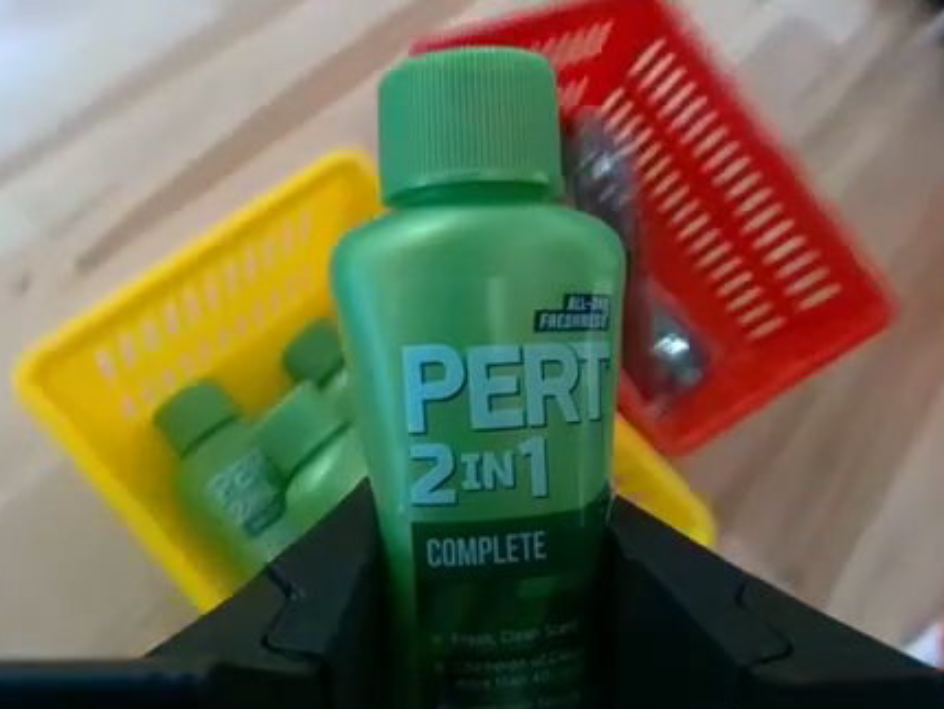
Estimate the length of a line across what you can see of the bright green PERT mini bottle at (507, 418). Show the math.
Real size ~ 3.0 cm
Edges: (358, 418), (611, 418)
Apparent size = 611 - 358 = 253 px
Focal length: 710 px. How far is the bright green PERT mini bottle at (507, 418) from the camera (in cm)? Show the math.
Depth = focal length * real size / apparent size = 710 * 3.0 / 253 = 8.4 cm
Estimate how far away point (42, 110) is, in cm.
30.0
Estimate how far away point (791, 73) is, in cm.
46.6
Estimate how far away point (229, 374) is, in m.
0.247
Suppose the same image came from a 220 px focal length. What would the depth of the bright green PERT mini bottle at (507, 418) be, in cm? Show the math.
Depth = focal length * real size / apparent size = 220 * 3.0 / 253 = 2.6 cm
